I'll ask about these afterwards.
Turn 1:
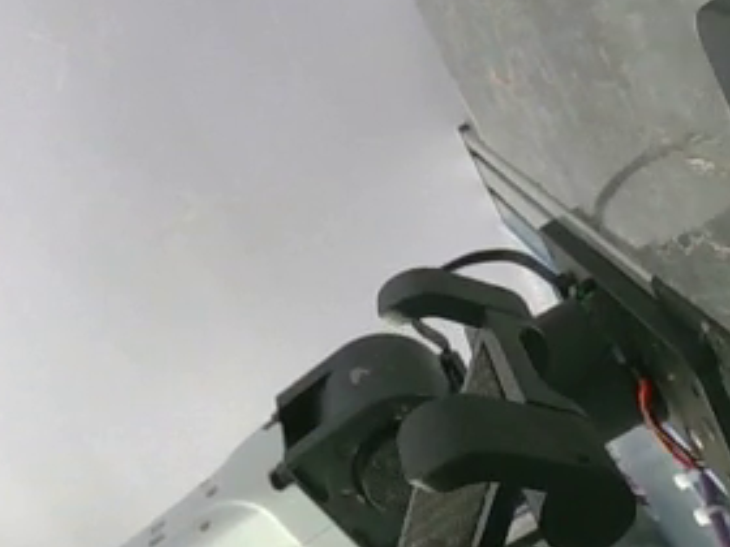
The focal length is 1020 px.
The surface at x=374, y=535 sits 39.2 cm from the camera.
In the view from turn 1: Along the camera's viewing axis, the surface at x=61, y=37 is 67.2 cm out.
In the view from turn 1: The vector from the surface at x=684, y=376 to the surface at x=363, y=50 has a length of 40.8 cm.
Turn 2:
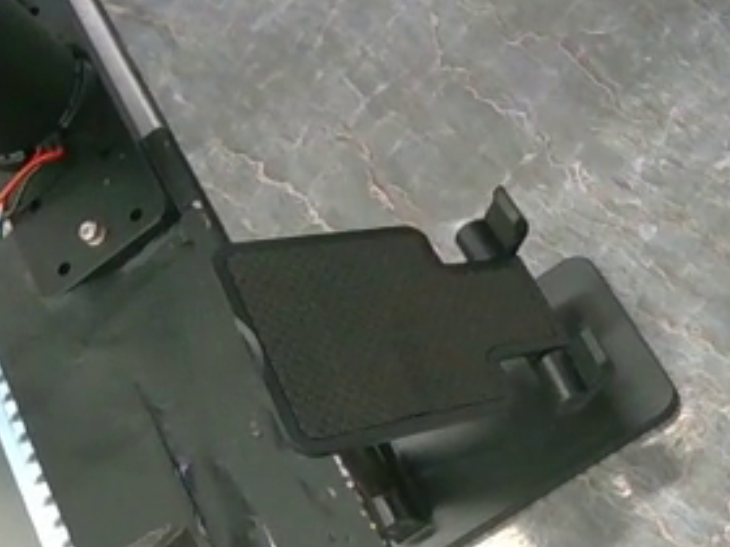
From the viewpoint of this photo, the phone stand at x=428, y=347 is 27.8 cm away.
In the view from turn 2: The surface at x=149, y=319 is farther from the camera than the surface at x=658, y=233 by 7.8 cm.
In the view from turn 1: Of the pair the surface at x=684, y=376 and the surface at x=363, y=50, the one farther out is the surface at x=363, y=50.
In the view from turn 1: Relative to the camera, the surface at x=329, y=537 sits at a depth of 39.2 cm.
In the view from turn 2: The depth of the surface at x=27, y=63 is 46.4 cm.
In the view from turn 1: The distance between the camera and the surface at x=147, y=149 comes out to 69.5 cm.
